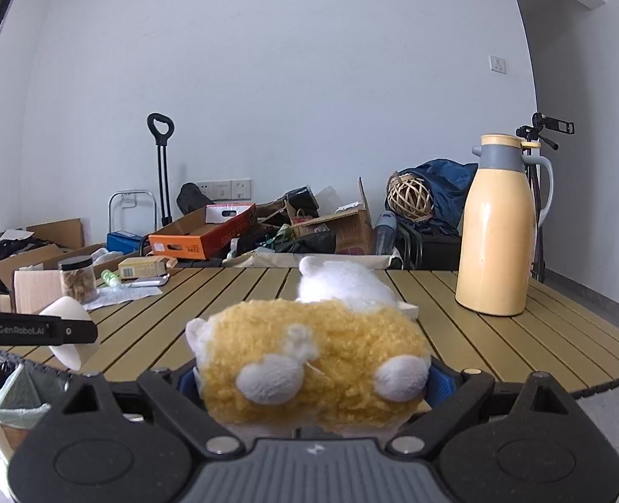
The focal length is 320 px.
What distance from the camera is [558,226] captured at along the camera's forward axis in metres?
2.189

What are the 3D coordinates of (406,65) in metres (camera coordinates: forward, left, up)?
(1.207, -0.431, 0.857)

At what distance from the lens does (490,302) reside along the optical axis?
1.542 ft

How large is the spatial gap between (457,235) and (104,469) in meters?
1.185

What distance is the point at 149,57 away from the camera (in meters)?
1.234

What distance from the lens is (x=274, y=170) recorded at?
1327mm

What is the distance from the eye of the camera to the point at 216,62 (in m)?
1.242

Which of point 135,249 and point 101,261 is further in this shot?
point 135,249

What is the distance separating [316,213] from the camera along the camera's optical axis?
4.037 ft

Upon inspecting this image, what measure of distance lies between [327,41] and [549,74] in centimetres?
228.0

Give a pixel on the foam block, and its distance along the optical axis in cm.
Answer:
(68,311), 19.8 cm

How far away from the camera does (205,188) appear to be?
135.5 centimetres

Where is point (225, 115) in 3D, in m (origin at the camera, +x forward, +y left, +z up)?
(1.290, 0.375, 0.616)

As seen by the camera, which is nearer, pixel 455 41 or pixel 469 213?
pixel 469 213

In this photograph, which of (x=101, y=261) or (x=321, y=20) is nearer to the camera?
(x=101, y=261)

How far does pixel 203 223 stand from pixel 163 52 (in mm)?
954

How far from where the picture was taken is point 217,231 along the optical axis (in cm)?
91.3

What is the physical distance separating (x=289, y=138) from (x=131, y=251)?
2.781 feet
